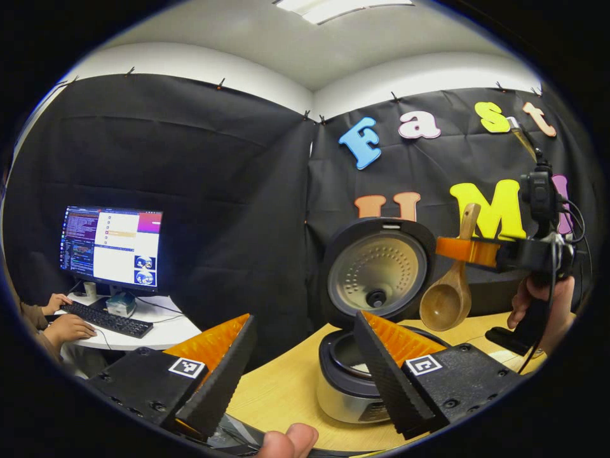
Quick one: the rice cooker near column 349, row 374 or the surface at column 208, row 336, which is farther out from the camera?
rice cooker near column 349, row 374

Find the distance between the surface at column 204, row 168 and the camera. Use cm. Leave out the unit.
78.7

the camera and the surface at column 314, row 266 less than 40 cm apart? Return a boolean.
false

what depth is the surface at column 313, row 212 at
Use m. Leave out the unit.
1.101

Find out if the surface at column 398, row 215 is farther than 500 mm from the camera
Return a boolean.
true

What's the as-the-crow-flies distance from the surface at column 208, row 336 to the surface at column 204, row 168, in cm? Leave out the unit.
87.5

